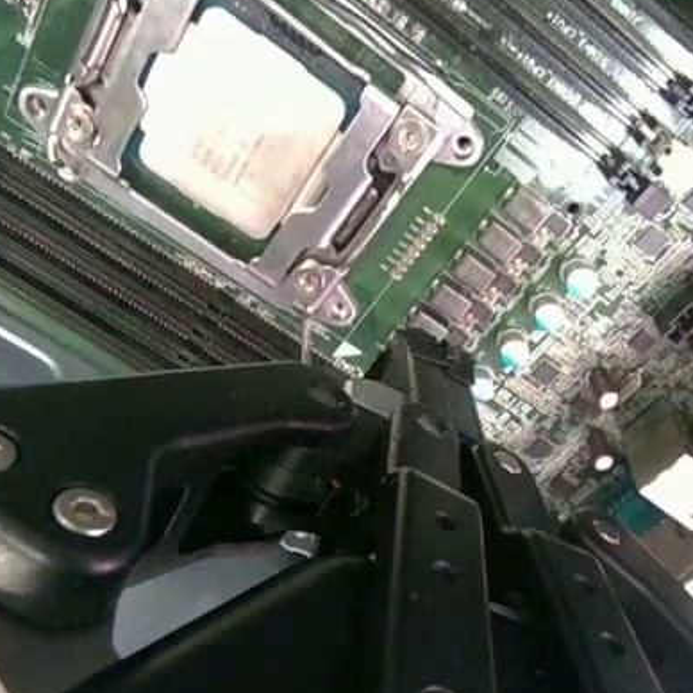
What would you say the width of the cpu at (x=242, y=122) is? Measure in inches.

1.7 inches.

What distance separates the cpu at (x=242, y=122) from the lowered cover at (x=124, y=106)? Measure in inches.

1.2 inches.

